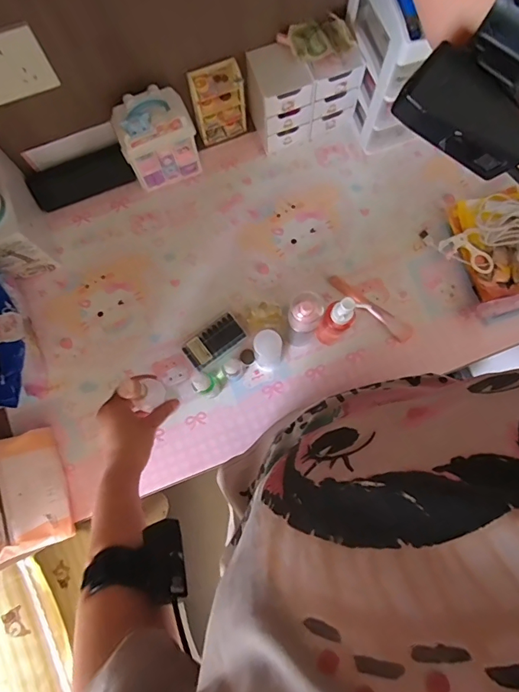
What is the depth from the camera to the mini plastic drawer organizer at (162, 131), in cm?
68.1
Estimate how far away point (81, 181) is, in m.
0.701
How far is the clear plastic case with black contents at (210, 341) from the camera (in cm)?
67.9
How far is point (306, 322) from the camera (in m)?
0.585
